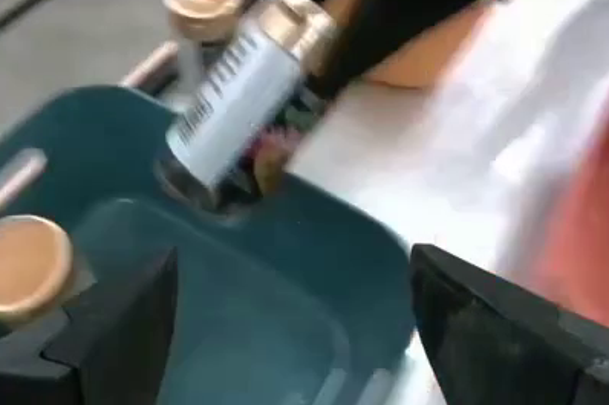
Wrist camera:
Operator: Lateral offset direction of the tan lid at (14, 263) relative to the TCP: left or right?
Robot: Left.
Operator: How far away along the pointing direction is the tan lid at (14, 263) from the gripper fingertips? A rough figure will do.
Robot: 14 centimeters.
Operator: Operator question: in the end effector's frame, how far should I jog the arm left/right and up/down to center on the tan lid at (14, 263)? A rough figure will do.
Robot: 14 centimeters left, 8 centimeters down.
